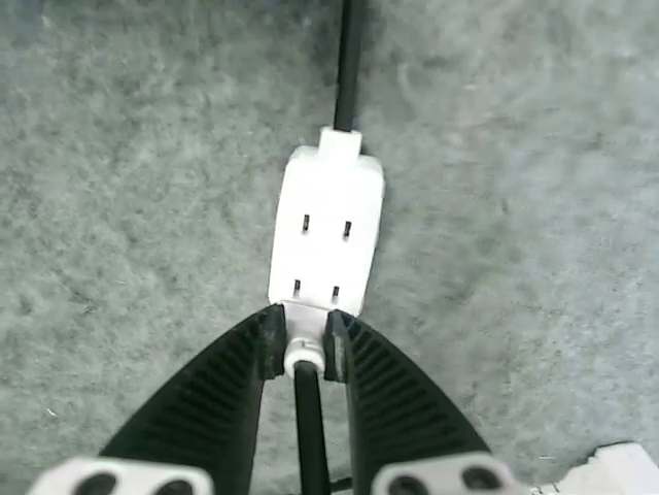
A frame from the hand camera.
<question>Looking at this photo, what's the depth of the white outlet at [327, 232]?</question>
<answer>13.9 centimeters or so.</answer>
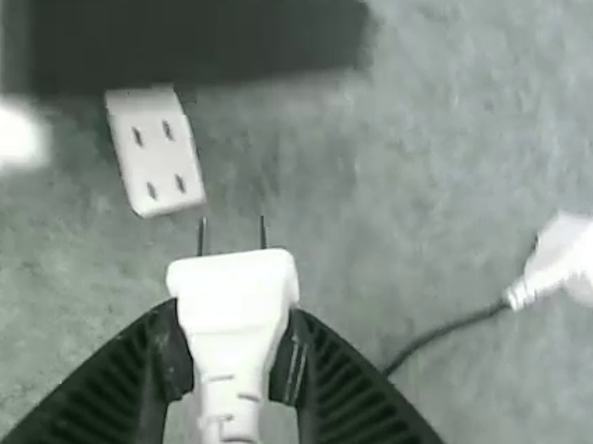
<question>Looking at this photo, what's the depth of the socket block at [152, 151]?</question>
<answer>25.2 centimeters or so.</answer>
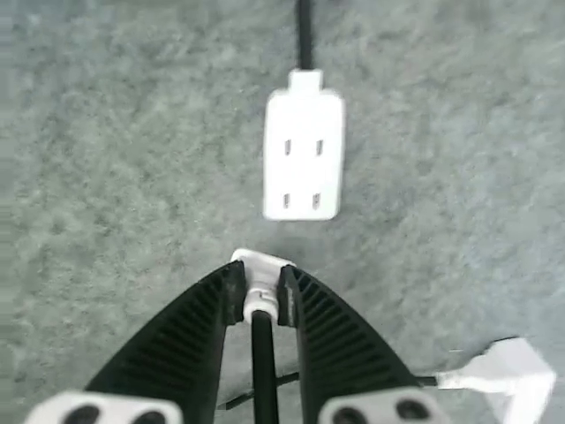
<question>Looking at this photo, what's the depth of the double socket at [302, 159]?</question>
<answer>15.1 centimeters or so.</answer>
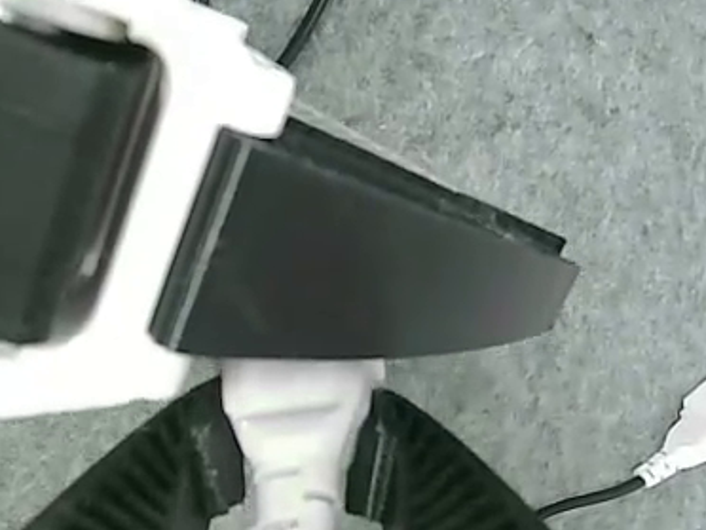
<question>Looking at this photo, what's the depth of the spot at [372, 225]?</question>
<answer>10.8 centimeters or so.</answer>
